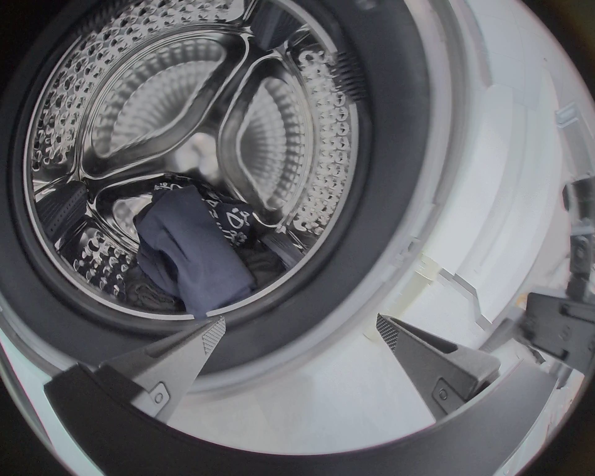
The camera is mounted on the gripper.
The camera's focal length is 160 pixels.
**Question:** What distance is the drum at pixel x=187, y=123 from the camera at?
**Answer:** I'd say 19.1 centimeters.

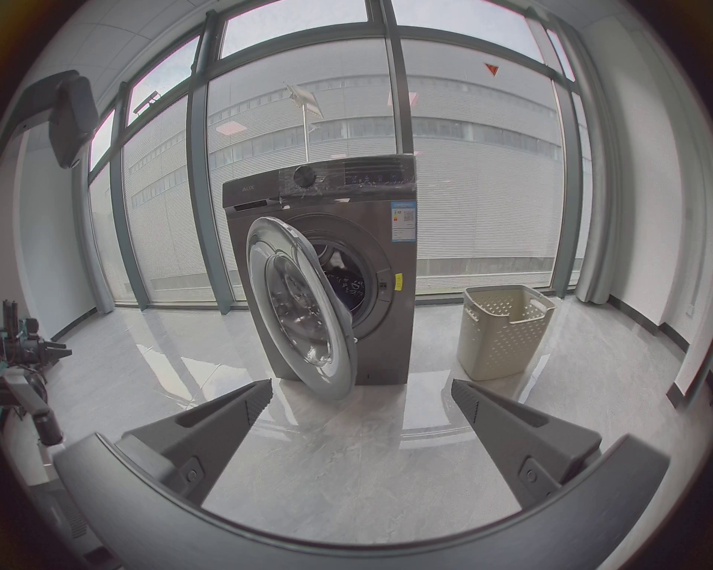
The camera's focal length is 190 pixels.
**Question:** What distance is the surface at x=502, y=242 from the camera at?
**Answer:** I'd say 121.1 centimeters.

